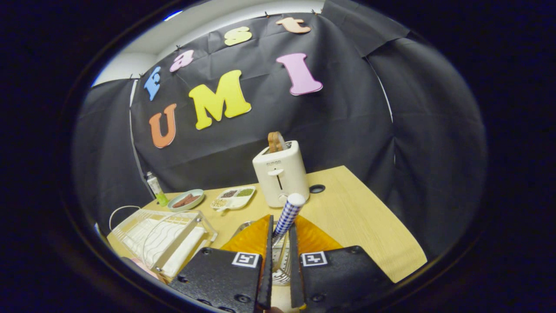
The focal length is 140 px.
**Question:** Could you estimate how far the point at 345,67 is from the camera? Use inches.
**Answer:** 19.9

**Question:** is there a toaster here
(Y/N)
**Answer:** Y

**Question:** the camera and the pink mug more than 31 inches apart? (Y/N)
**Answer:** not in the image

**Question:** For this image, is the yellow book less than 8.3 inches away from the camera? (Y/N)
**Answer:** can't see any yellow book

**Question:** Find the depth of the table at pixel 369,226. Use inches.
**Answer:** 8.1

